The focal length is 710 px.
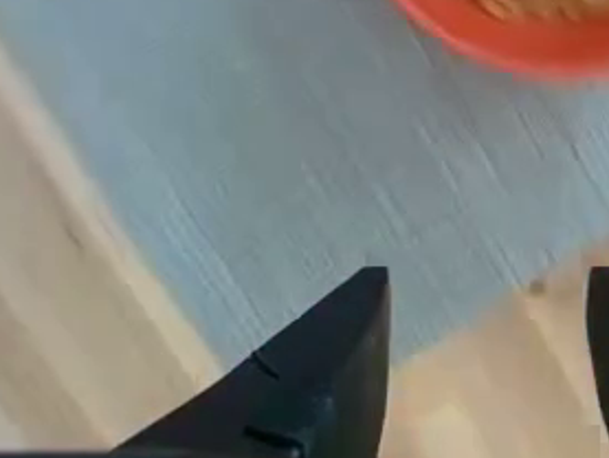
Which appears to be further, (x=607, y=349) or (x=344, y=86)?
(x=344, y=86)

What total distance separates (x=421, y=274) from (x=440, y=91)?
7.7 centimetres

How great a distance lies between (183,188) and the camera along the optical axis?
0.301 metres

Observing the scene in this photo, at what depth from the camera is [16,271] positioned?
12.30 inches

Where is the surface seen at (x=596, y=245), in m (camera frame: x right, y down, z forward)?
(0.126, 0.008, 0.291)

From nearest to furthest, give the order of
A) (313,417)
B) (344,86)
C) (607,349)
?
(313,417) < (607,349) < (344,86)

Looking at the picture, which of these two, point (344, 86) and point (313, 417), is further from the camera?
point (344, 86)

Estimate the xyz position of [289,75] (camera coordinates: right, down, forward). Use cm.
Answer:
(-0.5, -6.2, 29.1)

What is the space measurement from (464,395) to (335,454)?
25.1cm

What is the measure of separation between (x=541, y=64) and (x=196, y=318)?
17.5 cm

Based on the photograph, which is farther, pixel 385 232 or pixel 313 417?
pixel 385 232

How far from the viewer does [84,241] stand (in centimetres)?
30.8

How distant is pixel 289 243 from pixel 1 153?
0.388ft

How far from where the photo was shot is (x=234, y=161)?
0.978 feet

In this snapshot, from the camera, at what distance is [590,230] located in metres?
0.290

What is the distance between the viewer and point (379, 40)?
0.286 m

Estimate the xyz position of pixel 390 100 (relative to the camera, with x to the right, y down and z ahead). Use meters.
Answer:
(0.036, -0.053, 0.289)

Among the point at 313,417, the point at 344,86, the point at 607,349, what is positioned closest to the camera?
the point at 313,417

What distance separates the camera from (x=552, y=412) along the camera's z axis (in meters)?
0.303

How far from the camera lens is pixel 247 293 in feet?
1.003

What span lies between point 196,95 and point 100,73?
0.038 meters

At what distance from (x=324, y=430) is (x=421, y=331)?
0.801 feet

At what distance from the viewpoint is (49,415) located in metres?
0.320
